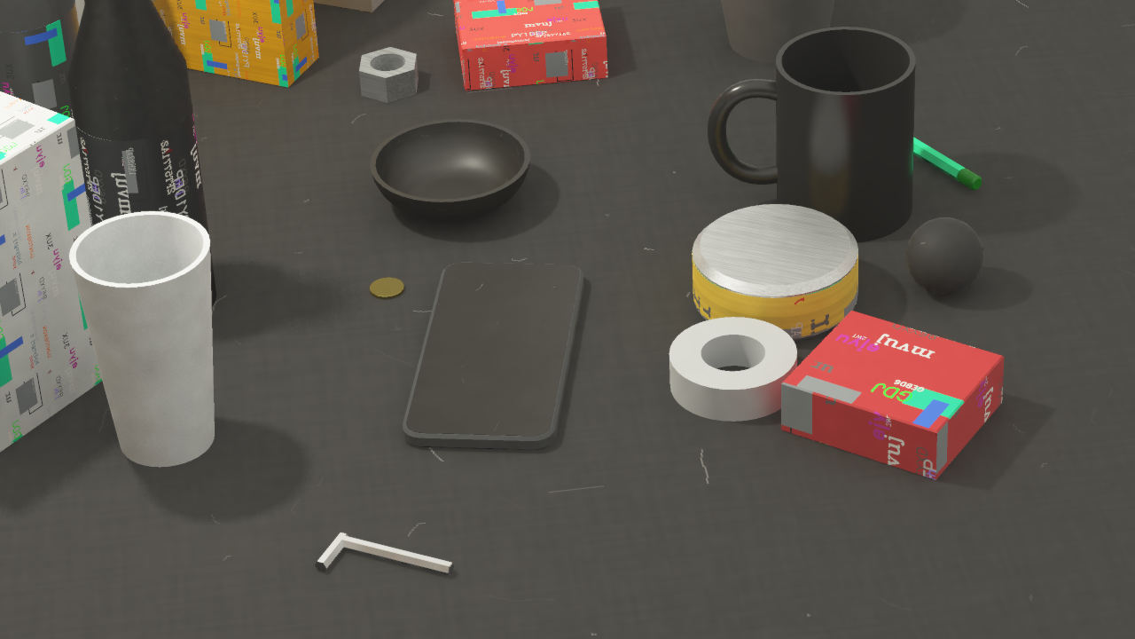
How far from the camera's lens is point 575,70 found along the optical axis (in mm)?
1780

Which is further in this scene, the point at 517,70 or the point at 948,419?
the point at 517,70

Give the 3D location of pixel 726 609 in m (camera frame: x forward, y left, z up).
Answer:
(1.379, -0.072, -0.131)

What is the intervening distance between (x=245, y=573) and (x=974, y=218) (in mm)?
464

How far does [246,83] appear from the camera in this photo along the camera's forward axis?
5.903 ft

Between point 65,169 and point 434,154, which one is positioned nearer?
point 65,169

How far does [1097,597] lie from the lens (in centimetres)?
137.4

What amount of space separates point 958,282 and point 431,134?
319 mm

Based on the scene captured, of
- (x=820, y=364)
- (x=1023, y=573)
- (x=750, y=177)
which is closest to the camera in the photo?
(x=1023, y=573)

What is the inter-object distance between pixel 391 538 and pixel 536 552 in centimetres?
7.0

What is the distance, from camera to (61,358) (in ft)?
4.98

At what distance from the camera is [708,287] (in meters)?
1.55

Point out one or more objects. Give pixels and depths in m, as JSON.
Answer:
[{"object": "box", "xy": [529, 42], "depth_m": 1.767}]

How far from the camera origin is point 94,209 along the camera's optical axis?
1.56 m

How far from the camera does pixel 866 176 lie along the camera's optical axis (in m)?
1.60

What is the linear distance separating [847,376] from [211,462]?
312mm

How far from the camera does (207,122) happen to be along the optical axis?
1764mm

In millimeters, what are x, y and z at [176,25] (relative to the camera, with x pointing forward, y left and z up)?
(1802, 230, 173)
